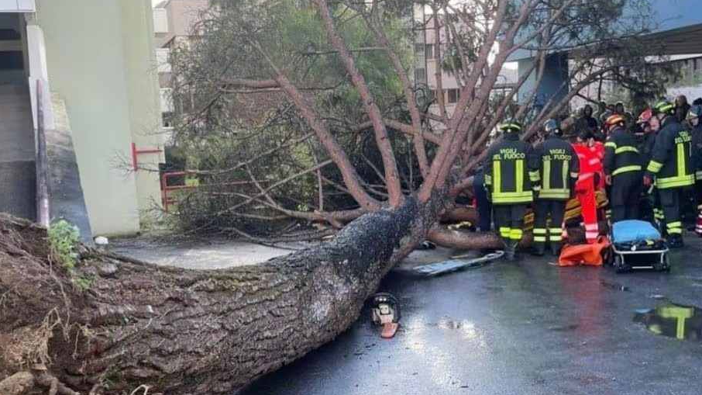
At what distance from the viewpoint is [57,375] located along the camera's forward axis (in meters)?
2.80

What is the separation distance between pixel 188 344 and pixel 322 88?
6720 millimetres

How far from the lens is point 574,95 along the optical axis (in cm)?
1063

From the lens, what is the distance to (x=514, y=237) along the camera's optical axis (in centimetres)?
788

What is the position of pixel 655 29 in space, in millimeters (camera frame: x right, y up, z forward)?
(4420, 2432, 10692)

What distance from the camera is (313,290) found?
4653 millimetres

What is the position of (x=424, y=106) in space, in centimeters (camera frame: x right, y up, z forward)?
(107, 131, 1048)

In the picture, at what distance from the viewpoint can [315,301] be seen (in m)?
4.66

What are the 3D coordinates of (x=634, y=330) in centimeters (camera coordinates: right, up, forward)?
(194, -91, 505)

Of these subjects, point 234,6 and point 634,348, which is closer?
point 634,348

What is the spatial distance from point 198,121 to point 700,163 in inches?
251

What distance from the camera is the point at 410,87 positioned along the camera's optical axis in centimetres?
880

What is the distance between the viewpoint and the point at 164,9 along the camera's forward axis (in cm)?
2386

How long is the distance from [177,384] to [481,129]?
26.4 feet

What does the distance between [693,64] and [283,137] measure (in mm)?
15503

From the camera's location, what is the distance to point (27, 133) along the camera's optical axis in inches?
387

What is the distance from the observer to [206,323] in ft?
11.6

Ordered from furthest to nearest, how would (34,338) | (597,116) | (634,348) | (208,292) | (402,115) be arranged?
(597,116) → (402,115) → (634,348) → (208,292) → (34,338)

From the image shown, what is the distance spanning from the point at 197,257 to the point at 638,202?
17.1ft

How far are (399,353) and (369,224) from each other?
1750 mm

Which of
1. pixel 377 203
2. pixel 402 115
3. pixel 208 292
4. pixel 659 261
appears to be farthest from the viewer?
pixel 402 115

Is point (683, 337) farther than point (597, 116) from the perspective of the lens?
No

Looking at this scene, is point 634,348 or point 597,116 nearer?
point 634,348
